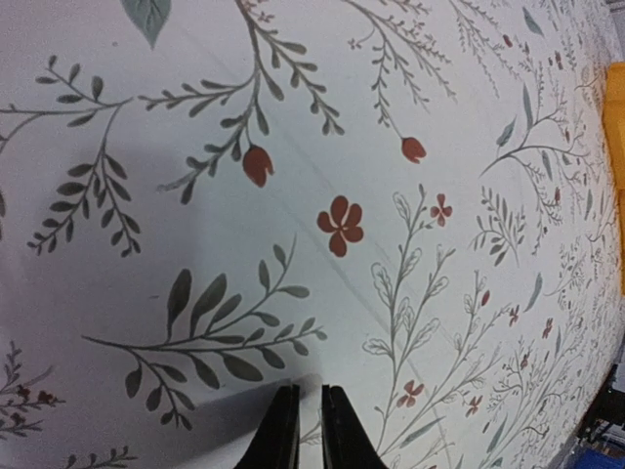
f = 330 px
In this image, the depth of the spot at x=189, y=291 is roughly 80mm.
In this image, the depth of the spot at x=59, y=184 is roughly 62mm.
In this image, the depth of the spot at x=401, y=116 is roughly 107mm.
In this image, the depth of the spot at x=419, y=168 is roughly 112mm.
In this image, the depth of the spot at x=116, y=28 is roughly 64mm.
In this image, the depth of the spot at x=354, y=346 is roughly 105mm.
